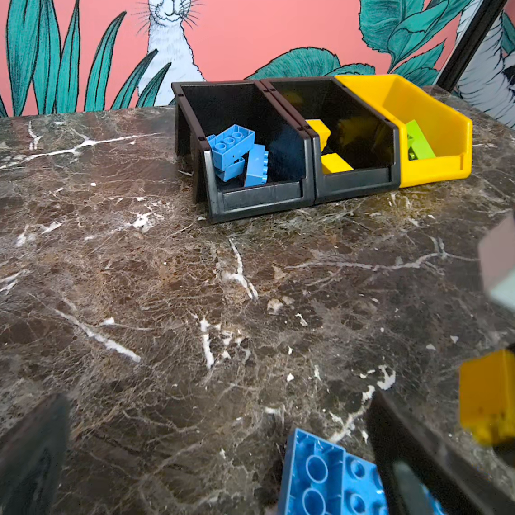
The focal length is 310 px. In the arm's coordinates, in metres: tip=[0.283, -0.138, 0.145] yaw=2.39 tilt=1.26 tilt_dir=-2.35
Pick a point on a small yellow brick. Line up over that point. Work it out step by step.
Small yellow brick: at (508, 394)
Going straight down, the gripper lands at: (193, 487)
Gap right in the picture ≈ 0.161 m
Gap up in the picture ≈ 0.026 m
Picture right, in the arm's axes = (cos(yaw), sin(yaw)) = (cos(2.39), sin(2.39)) = (-0.731, 0.683)
Picture up, in the arm's axes = (-sin(yaw), cos(yaw)) = (-0.683, -0.731)
Move = gap right × picture right + gap up × picture up = 0.161 × (-0.731, 0.683) + 0.026 × (-0.683, -0.731) = (-0.135, 0.091) m
New position = tip + move = (0.283, -0.138) + (-0.135, 0.091) = (0.148, -0.047) m
Distance to move = √((-0.135)² + 0.091²) = 0.163 m
Lined up before moving (within 0.02 m)? 0.163 ≥ 0.02, so no
